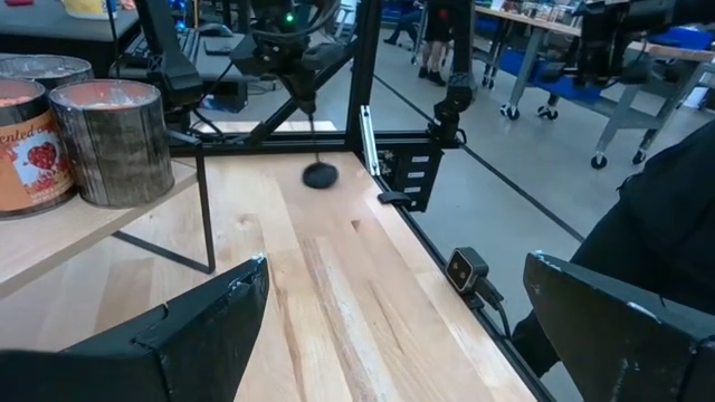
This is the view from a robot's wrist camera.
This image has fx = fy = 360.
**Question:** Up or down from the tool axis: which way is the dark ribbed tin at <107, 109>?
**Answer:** up

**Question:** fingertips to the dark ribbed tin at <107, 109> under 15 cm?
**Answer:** no

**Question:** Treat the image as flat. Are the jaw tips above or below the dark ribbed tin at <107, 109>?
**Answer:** below

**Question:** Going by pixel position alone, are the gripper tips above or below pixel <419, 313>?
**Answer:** above

